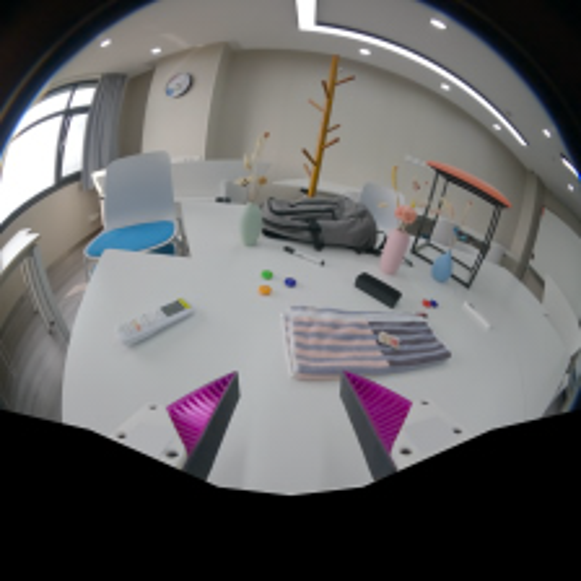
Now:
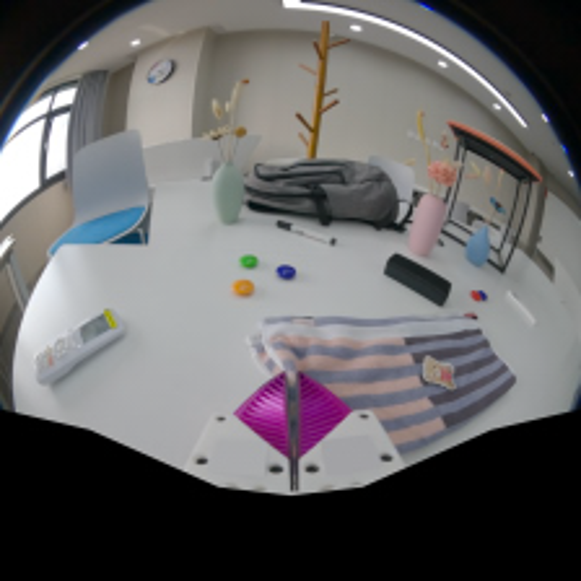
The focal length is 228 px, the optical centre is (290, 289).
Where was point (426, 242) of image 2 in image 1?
[393, 264]
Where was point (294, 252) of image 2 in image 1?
[295, 269]
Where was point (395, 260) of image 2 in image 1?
[363, 277]
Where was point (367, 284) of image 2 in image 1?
[341, 292]
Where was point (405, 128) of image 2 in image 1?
[403, 152]
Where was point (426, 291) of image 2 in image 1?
[383, 298]
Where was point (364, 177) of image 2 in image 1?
[350, 214]
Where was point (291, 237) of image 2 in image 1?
[294, 259]
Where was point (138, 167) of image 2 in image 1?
[167, 186]
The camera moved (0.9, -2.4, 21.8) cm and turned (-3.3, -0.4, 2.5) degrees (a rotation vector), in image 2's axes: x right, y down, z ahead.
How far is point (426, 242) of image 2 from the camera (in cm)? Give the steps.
Same point in image 1: (393, 264)
Lens distortion: too large to triangulate
Depth by eye ≈ 46.7 cm
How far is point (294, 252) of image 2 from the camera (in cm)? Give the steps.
Same point in image 1: (295, 269)
Lens distortion: small
Corrected for the turn = (295, 269) rotated by (3.3, 0.4, -2.5) degrees = (295, 255)
Parallax in y = 255 - 252 = 3 px, too small to triangulate
Depth by eye ≈ 42.1 cm
